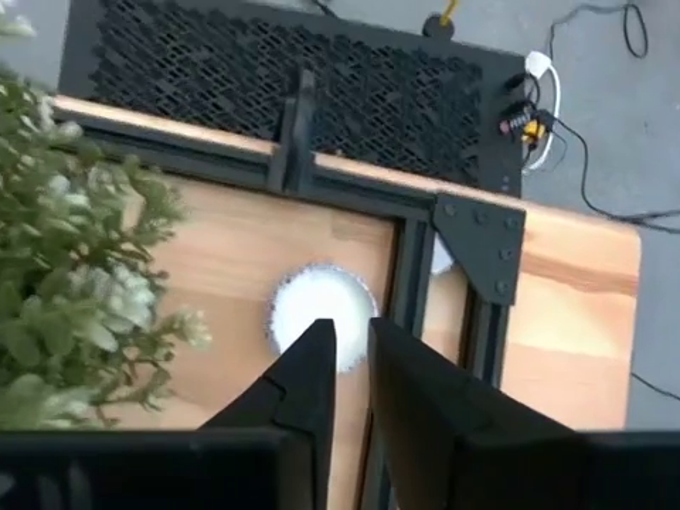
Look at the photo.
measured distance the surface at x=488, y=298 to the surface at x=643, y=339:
138 centimeters.
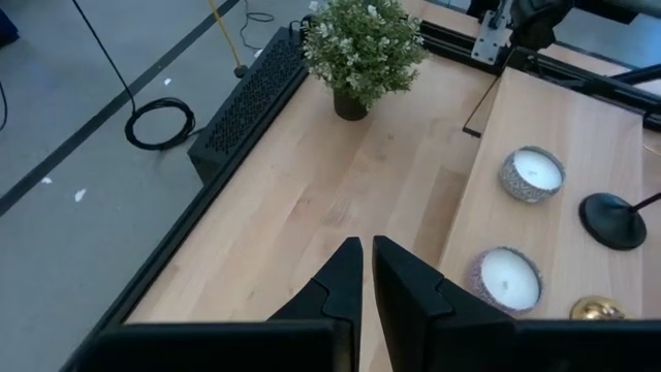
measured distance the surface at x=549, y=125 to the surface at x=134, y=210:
147 centimeters.
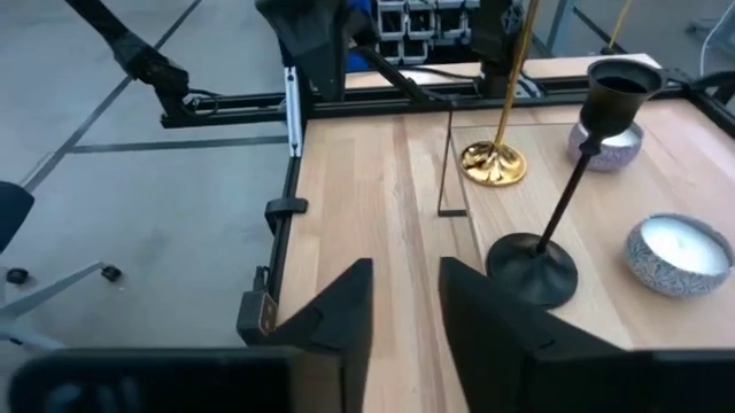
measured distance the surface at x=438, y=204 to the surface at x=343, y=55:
31 centimeters.
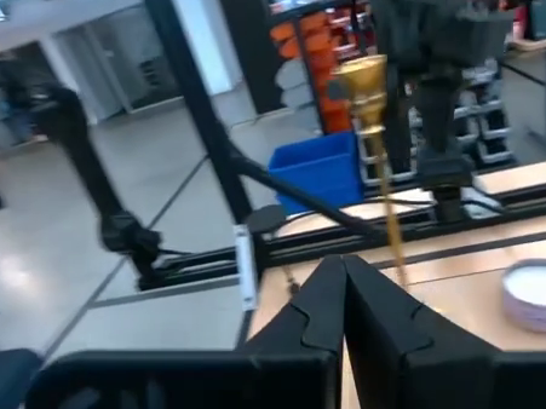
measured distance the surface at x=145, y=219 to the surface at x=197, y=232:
78 centimeters.
